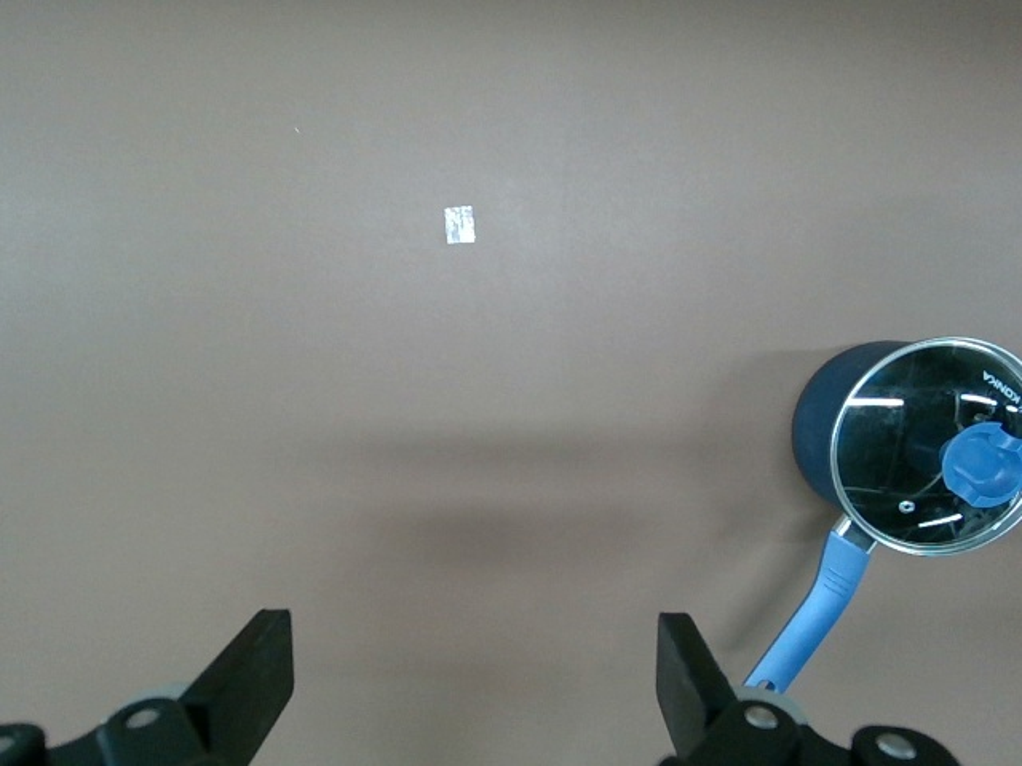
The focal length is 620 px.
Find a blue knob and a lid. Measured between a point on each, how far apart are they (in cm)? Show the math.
Blue knob: at (981, 461), depth ≈ 42.7 cm
Lid: at (928, 430), depth ≈ 46.7 cm
Offset across the image ≈ 2.2 cm
Depth offset = 46.7 - 42.7 = 4.0 cm
Straight-line distance = √(offset across the image² + depth offset²) = √(2.2² + 4.0²) = 4.6 cm
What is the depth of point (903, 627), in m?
0.574
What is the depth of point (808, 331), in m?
0.542
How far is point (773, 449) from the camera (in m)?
0.555
